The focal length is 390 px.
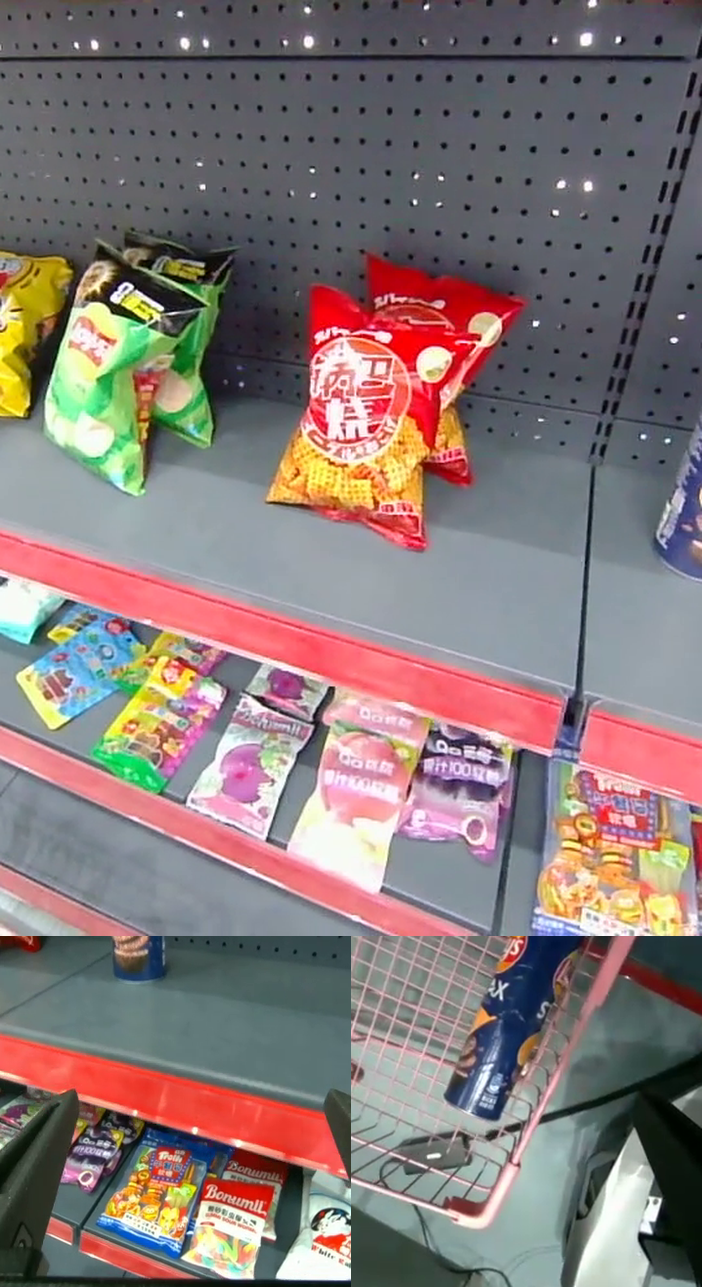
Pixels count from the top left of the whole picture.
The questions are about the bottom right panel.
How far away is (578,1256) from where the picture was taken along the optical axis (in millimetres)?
995

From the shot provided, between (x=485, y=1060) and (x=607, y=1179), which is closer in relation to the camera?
(x=485, y=1060)

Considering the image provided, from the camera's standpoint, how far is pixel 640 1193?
0.917 metres

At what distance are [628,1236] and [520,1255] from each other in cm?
43.4

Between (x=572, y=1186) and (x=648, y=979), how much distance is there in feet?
1.891

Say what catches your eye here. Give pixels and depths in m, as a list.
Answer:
- cart can [515,1006]: 0.380 m

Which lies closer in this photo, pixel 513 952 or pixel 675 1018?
pixel 513 952

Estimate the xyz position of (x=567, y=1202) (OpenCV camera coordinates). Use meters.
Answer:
(0.114, 0.270, 1.183)

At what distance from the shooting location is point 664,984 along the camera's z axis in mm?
943

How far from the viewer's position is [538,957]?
0.370 metres

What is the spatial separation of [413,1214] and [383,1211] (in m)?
0.098

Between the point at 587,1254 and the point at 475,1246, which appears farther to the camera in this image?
the point at 475,1246

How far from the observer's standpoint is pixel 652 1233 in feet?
3.235

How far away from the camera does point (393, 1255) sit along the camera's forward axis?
44.29 inches

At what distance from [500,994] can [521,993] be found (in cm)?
2.1

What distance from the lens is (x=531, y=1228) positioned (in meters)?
1.221

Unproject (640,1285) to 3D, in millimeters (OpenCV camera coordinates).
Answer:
(268, 418, 992)

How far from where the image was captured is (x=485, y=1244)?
49.14 inches
